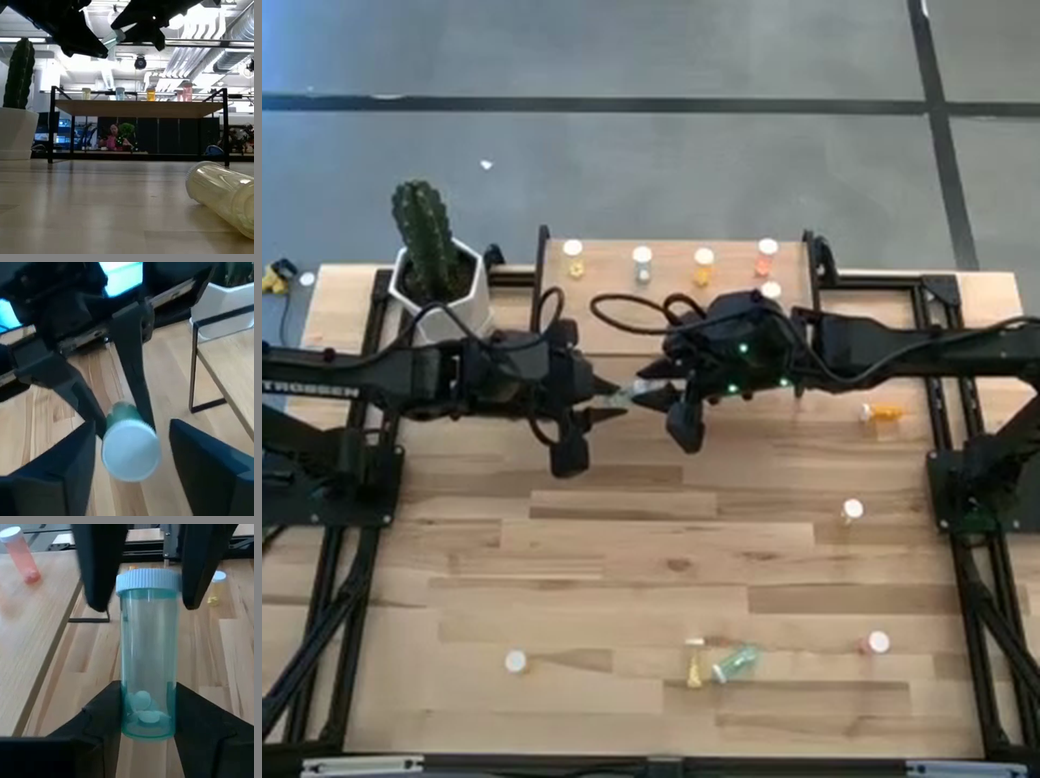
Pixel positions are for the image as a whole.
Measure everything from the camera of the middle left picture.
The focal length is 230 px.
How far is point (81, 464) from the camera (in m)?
0.07
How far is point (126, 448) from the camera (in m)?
0.10
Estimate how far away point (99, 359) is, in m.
0.52
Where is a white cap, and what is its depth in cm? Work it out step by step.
Position in the image: (130, 449)
Edges: (131, 419), (131, 481)
Apparent size = 481 - 419 = 62 px
True size ≈ 2.9 cm
Depth = focal length · true size / apparent size = 230 · 2.9 / 62 = 10.8 cm
